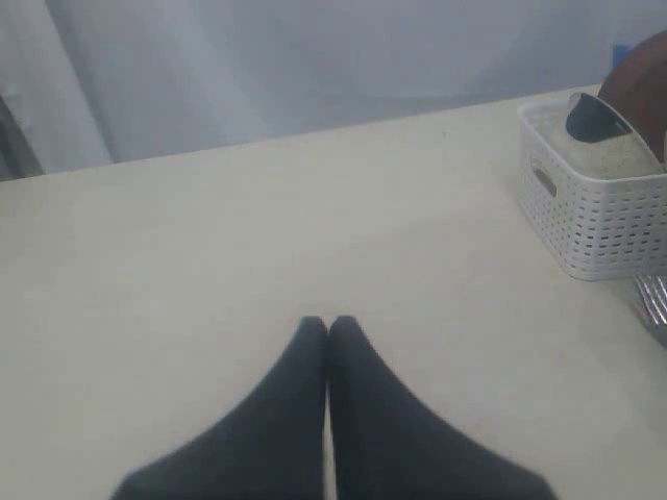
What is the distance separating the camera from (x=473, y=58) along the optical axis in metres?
0.708

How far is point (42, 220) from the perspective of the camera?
54.4 centimetres

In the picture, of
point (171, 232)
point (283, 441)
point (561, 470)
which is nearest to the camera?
point (283, 441)

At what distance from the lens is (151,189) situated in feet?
1.889

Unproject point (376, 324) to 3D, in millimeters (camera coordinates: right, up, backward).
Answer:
(33, -70, -369)

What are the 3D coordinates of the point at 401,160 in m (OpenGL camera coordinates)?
(0.078, 0.073, -0.569)

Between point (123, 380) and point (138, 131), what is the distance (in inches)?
17.13

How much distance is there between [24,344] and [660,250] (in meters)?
0.474

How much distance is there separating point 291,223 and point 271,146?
0.182m

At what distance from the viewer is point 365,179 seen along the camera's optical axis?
0.545 metres

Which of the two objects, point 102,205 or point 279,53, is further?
point 279,53

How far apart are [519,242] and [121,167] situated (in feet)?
1.539

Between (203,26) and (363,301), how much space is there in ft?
1.409

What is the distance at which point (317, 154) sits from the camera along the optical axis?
606 mm

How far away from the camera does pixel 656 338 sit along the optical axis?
13.24 inches

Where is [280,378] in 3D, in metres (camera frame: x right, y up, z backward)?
(-0.008, -0.025, -0.084)

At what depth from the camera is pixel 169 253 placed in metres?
0.470

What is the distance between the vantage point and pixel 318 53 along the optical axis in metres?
0.672

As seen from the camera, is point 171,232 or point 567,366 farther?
point 171,232

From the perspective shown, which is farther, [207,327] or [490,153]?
[490,153]

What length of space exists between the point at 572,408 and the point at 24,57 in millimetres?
686

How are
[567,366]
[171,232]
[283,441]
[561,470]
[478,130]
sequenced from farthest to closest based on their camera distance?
[478,130], [171,232], [567,366], [561,470], [283,441]

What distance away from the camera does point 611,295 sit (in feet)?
1.212
